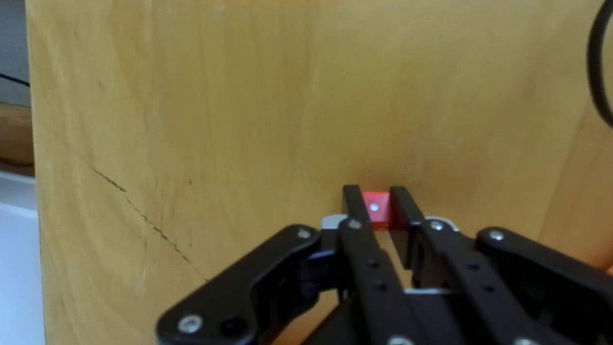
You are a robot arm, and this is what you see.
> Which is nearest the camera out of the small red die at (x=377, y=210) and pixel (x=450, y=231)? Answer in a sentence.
Of the small red die at (x=377, y=210) and pixel (x=450, y=231), the camera is closer to pixel (x=450, y=231).
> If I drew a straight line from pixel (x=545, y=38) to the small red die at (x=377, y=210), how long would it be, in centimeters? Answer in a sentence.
distance from pixel (x=545, y=38) to the small red die at (x=377, y=210) is roughly 10 centimetres
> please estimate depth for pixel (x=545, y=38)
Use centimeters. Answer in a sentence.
The estimated depth of pixel (x=545, y=38) from the camera is 15 centimetres.
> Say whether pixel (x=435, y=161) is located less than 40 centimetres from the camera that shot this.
yep
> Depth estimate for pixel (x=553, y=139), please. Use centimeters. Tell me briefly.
The picture puts pixel (x=553, y=139) at a depth of 16 centimetres.
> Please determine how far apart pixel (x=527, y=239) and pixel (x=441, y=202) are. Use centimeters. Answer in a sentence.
In the real scene, pixel (x=527, y=239) and pixel (x=441, y=202) are separated by 6 centimetres, point to point.
